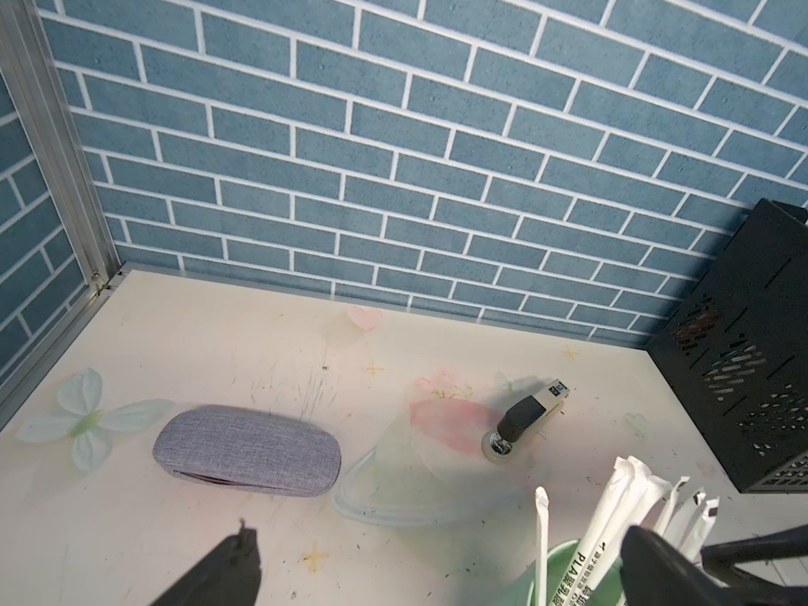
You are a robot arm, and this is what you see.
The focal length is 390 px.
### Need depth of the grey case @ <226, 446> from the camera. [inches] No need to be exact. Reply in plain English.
The depth is 14 in.

